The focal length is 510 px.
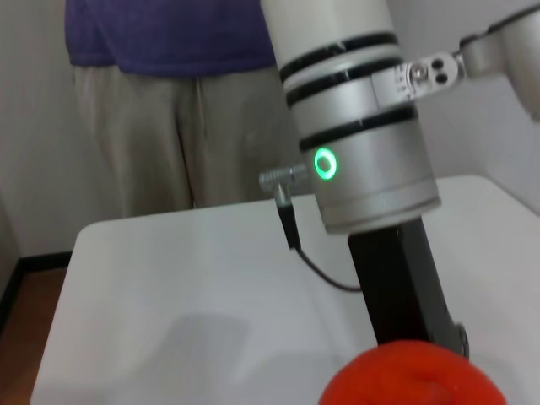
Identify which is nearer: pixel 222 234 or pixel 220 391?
pixel 220 391

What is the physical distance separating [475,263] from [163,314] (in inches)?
13.32

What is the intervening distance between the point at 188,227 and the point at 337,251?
0.197 metres

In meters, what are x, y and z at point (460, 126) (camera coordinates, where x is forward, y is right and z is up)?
(0.811, 0.291, 0.121)

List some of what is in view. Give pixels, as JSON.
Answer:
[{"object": "orange", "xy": [409, 378]}, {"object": "person", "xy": [170, 126]}]

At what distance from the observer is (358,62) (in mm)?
257

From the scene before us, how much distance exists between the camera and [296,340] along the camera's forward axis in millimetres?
469

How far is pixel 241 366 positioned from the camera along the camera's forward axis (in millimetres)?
445

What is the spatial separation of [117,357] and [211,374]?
0.091m

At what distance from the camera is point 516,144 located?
684 millimetres

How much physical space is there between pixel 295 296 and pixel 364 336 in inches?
3.41

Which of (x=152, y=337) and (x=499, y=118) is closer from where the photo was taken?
(x=152, y=337)

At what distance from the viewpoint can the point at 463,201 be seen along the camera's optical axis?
0.695 m

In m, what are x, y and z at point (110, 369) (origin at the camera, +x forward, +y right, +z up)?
(0.449, -0.144, -0.145)

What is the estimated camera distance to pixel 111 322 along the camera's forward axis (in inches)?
19.86

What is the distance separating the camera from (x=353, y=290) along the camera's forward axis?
0.525 metres

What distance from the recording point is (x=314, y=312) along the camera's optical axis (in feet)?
1.650
